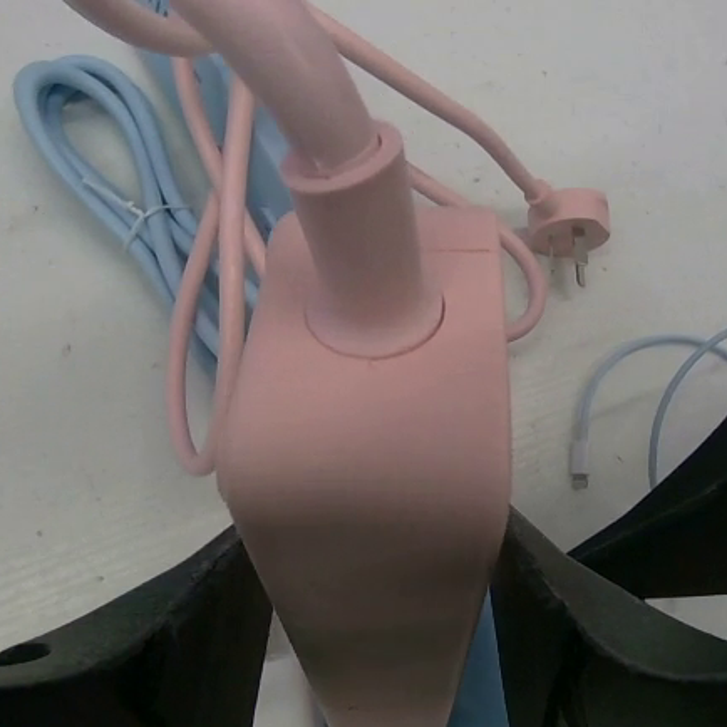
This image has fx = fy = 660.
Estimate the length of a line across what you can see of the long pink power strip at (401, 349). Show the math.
Actual span ≈ 15.3 cm
Edge pixels: (168, 407), (539, 316)
Span in the image = √((539 - 168)² + (407 - 316)²) = 382 px
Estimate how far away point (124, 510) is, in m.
0.246
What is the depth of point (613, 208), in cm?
32.5
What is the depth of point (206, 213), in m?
0.245
